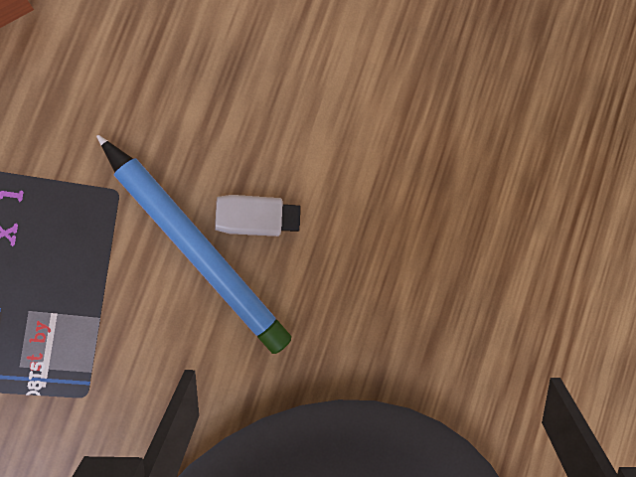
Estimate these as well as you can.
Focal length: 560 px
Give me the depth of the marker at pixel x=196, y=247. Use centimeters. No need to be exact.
roughly 23 centimeters

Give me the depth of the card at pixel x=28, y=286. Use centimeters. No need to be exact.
roughly 23 centimeters

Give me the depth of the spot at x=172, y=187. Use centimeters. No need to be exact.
roughly 24 centimeters

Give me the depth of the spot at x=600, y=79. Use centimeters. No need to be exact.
roughly 29 centimeters

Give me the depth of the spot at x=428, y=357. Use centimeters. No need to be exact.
roughly 26 centimeters

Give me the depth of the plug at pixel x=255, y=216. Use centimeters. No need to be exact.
roughly 24 centimeters

